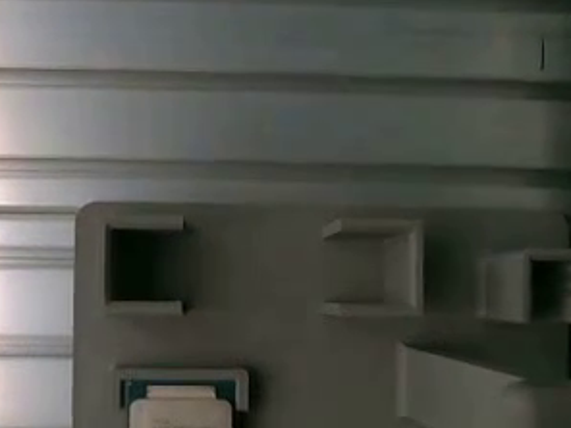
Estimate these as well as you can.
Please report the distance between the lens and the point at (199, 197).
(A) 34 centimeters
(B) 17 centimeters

(A)

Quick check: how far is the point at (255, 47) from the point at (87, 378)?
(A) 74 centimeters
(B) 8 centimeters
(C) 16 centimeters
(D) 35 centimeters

(C)

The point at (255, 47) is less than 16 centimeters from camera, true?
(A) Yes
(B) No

(B)

